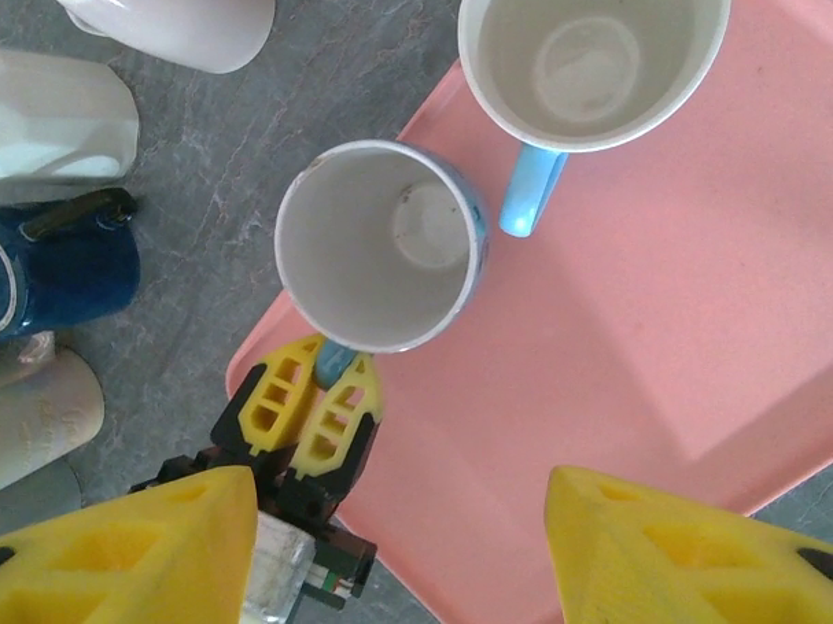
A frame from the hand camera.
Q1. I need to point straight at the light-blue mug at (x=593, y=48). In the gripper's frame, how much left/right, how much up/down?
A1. right by 9.3 centimetres / up by 6.5 centimetres

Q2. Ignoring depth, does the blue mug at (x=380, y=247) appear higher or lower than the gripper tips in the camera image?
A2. higher

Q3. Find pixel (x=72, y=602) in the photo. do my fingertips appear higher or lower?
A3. higher

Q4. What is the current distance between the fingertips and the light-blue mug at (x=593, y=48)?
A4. 24.2 centimetres

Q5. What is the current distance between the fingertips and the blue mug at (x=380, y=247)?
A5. 19.9 centimetres

